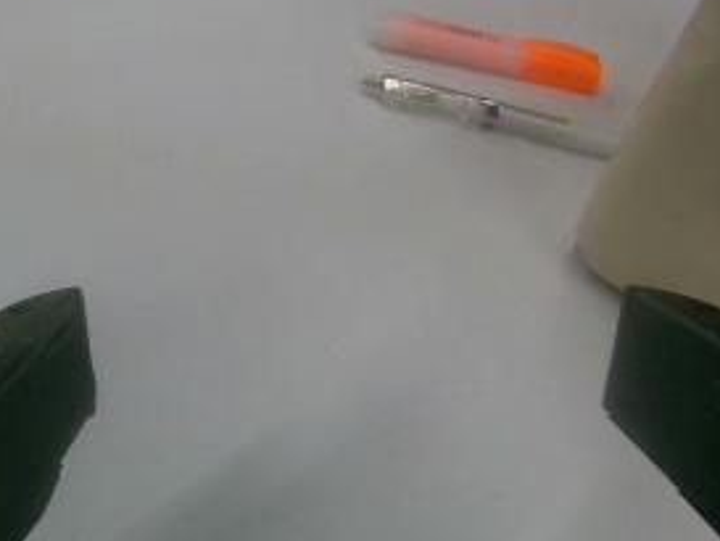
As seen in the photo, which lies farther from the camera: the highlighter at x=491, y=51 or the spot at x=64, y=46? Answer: the highlighter at x=491, y=51
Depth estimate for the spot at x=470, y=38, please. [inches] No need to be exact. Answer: around 12 inches
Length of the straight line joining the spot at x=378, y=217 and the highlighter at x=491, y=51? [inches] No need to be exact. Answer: around 6 inches
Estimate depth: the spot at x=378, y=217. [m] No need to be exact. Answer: around 0.21 meters
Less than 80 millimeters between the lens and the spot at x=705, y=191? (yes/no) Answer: no
